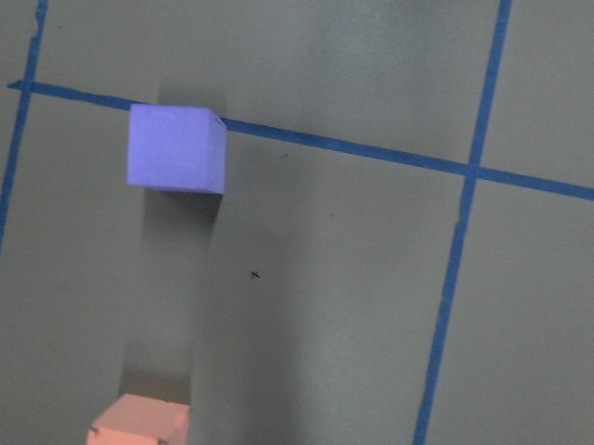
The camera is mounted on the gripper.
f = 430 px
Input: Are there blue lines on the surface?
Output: Yes, there are
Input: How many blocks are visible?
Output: Two blocks
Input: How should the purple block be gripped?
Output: Close the gripper on two opposite sides of it, then lift straight up.
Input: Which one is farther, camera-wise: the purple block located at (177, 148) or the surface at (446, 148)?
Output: surface at (446, 148)
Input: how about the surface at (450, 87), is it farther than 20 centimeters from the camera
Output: yes
